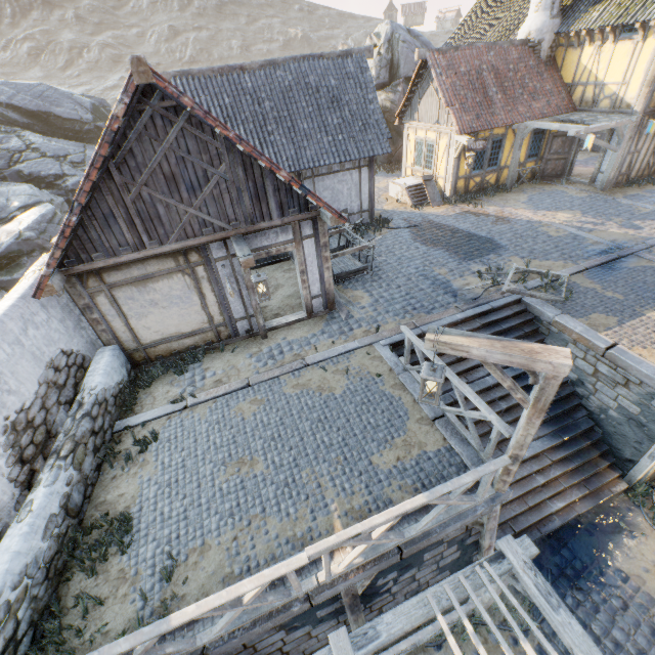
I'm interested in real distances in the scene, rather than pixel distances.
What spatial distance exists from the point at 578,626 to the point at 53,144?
2676 centimetres

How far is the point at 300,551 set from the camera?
16.3 ft

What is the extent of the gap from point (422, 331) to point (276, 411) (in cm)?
426

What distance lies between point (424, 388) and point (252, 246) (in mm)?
5329

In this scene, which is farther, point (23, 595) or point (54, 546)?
point (54, 546)

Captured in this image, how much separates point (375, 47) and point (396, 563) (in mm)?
26124

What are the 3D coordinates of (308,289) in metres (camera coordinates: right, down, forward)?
(-0.52, -1.05, 8.95)

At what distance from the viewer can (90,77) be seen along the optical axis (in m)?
49.2

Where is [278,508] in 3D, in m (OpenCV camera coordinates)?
(-0.81, 3.02, 5.48)

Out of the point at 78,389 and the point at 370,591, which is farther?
the point at 78,389

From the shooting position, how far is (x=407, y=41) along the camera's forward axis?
774 inches

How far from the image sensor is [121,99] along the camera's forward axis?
192 inches

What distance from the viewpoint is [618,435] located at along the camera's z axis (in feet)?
26.2

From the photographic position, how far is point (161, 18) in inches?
2525

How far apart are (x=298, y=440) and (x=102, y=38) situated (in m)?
82.5

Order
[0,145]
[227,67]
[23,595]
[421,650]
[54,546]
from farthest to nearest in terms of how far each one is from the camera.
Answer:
[0,145]
[227,67]
[421,650]
[54,546]
[23,595]

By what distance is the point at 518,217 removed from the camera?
13.7 m

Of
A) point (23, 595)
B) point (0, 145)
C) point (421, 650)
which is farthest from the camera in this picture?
point (0, 145)

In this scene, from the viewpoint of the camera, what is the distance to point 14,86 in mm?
19281

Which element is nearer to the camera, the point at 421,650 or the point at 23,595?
the point at 23,595

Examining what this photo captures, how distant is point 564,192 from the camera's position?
15352mm

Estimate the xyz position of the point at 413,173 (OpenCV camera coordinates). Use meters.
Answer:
(4.66, -8.30, 17.66)

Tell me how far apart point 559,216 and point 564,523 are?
37.6 ft
